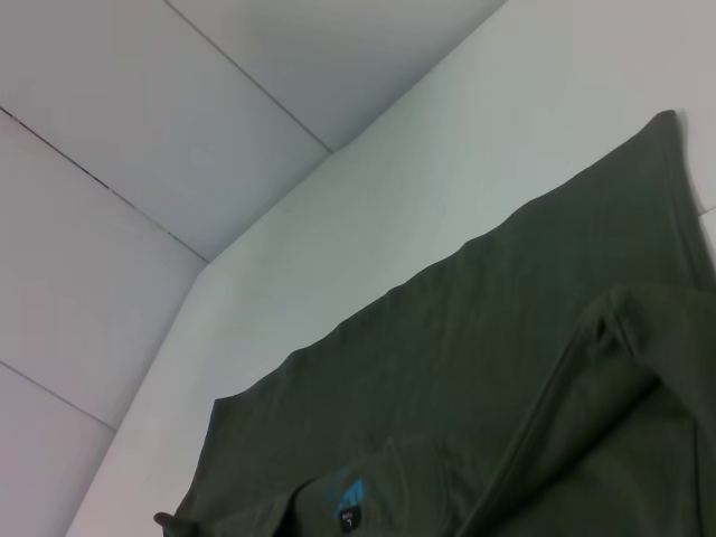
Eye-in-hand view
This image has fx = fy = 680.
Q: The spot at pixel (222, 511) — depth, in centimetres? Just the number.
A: 57.6
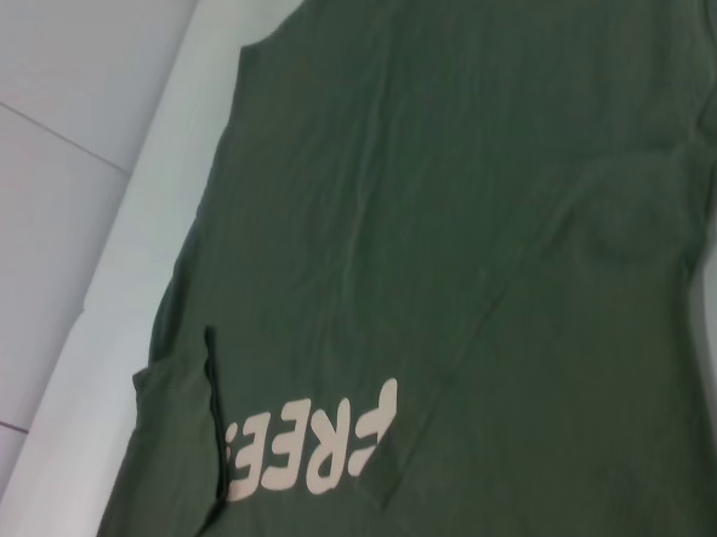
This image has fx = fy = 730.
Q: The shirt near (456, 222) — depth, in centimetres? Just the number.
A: 39.0
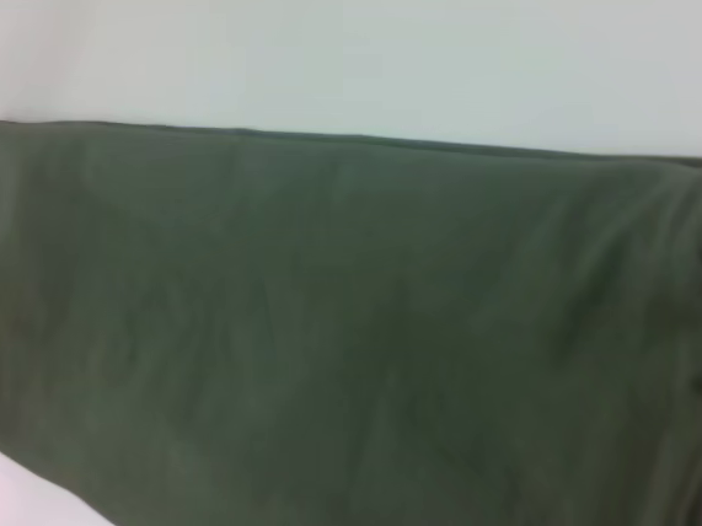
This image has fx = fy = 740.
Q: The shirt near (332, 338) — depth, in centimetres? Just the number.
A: 33.5
